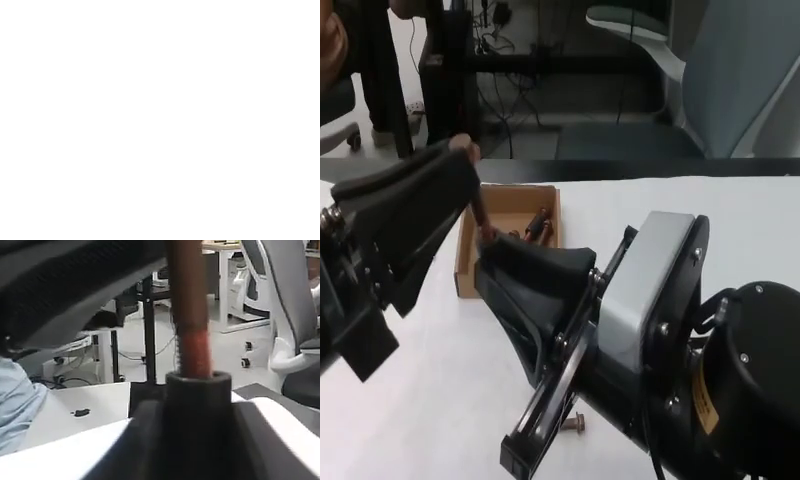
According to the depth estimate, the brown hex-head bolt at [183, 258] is 10cm from the camera.
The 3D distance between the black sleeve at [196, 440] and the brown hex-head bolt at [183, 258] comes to 4cm.
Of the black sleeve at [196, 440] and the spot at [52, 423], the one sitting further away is the spot at [52, 423].
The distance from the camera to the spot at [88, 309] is 13cm.
